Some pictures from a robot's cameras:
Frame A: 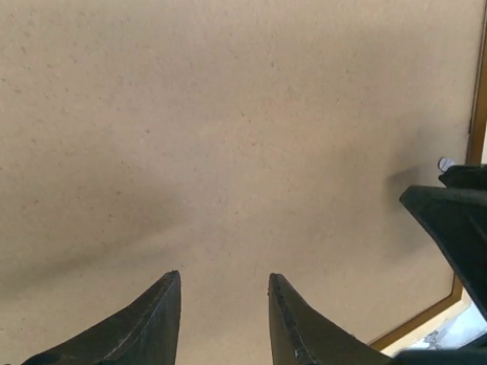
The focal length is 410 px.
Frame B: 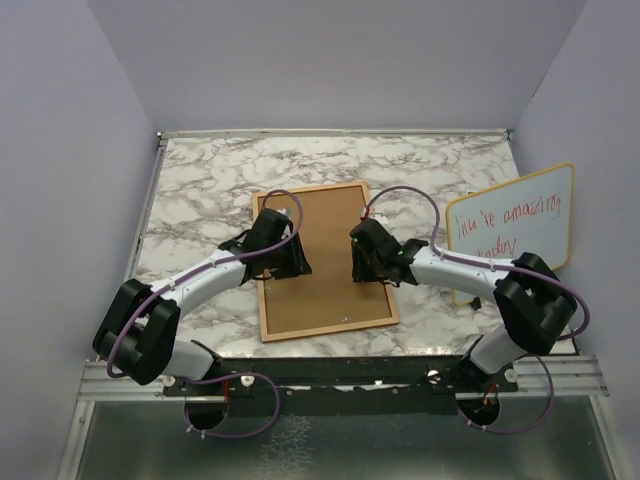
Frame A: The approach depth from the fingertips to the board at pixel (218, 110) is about 6.3 cm.
